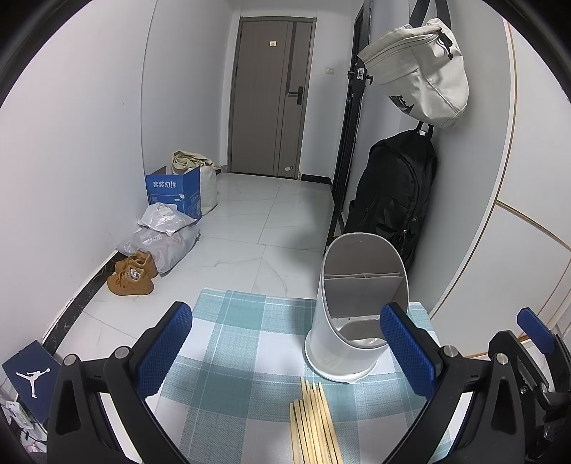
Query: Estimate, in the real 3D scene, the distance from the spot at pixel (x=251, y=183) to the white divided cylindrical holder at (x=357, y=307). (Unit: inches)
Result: 83.9 inches
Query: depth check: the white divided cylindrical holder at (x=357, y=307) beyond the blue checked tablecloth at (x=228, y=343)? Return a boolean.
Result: false
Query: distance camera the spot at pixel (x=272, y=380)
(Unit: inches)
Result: 10.1 inches
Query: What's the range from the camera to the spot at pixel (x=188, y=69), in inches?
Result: 46.5 inches
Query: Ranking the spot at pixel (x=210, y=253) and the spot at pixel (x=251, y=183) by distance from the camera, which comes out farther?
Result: the spot at pixel (x=251, y=183)
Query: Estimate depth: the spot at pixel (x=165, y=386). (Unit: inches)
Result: 8.5 inches
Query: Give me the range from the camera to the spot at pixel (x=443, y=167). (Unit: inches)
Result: 15.6 inches
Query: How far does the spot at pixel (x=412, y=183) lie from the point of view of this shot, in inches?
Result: 15.6 inches
